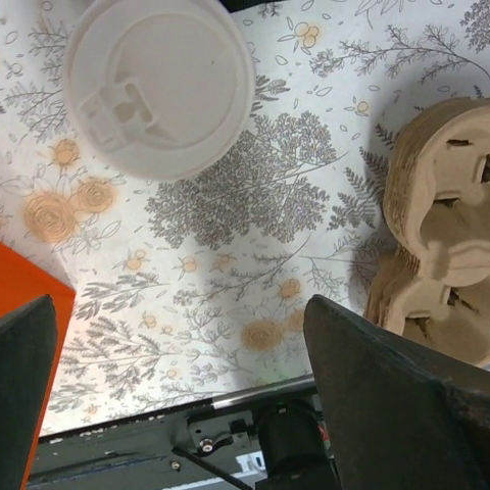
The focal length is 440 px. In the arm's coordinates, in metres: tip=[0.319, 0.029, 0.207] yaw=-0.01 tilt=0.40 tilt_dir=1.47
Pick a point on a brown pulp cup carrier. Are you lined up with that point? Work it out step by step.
Brown pulp cup carrier: at (488, 152)
Going straight down, the gripper lands at: (172, 149)
Error right in the image: about 0.223 m
Error up in the image: about 0.002 m
Image right, in the arm's axes = (cos(yaw), sin(yaw)) = (cos(-0.01), sin(-0.01)) = (1.000, -0.010)
Image up, in the arm's axes = (-sin(yaw), cos(yaw)) = (0.010, 1.000)
Move = error right * image right + error up * image up = 0.223 * (1.000, -0.010) + 0.002 * (0.010, 1.000) = (0.223, 0.000) m
New position = tip + move = (0.319, 0.029) + (0.223, 0.000) = (0.542, 0.029) m
Length of the move = sqrt(0.223^2 + 0.000^2) = 0.223 m
Lined up (within 0.02 m)? 0.223 >= 0.02, so no
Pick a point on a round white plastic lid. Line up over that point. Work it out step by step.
Round white plastic lid: at (157, 61)
Going straight down, the gripper lands at: (172, 149)
Error right in the image: about -0.007 m
Error up in the image: about 0.070 m
Image right, in the arm's axes = (cos(yaw), sin(yaw)) = (cos(-0.01), sin(-0.01)) = (1.000, -0.010)
Image up, in the arm's axes = (-sin(yaw), cos(yaw)) = (0.010, 1.000)
Move = error right * image right + error up * image up = -0.007 * (1.000, -0.010) + 0.070 * (0.010, 1.000) = (-0.006, 0.070) m
New position = tip + move = (0.319, 0.029) + (-0.006, 0.070) = (0.313, 0.099) m
Length of the move = sqrt((-0.006)^2 + 0.070^2) = 0.070 m
Lined up before moving (within 0.02 m)? 0.070 >= 0.02, so no
